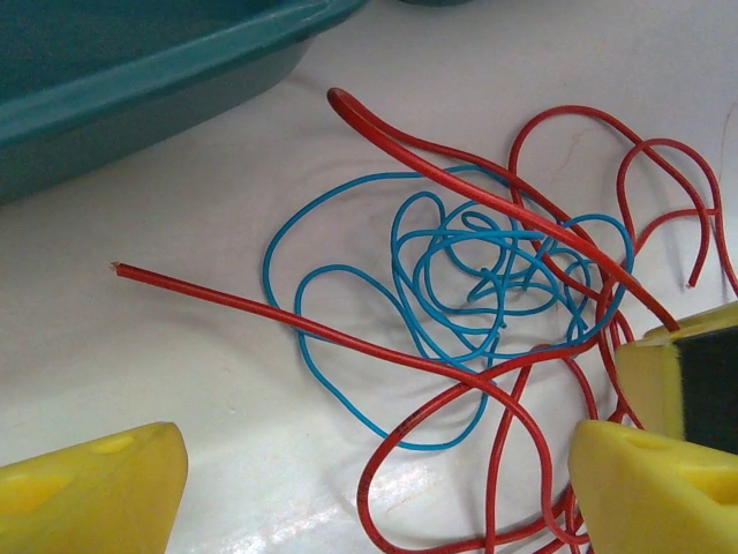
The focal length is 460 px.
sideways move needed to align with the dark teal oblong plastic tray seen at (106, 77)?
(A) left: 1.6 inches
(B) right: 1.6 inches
A
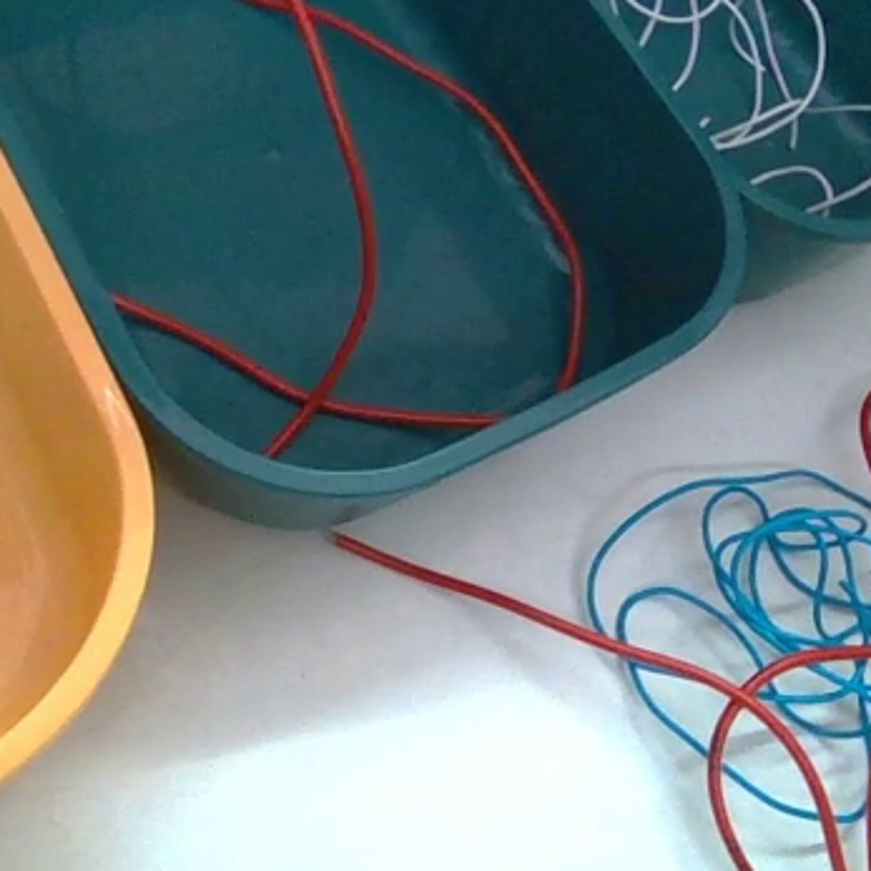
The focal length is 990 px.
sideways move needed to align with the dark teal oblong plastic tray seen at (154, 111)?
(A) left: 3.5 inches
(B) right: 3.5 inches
A
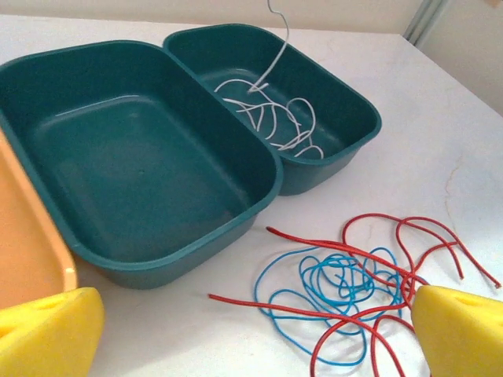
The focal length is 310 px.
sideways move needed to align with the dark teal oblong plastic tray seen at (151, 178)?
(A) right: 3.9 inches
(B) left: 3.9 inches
B
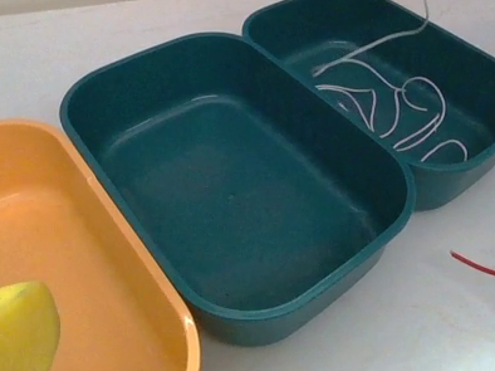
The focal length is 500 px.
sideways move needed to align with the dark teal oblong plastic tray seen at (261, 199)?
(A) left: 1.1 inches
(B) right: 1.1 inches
A
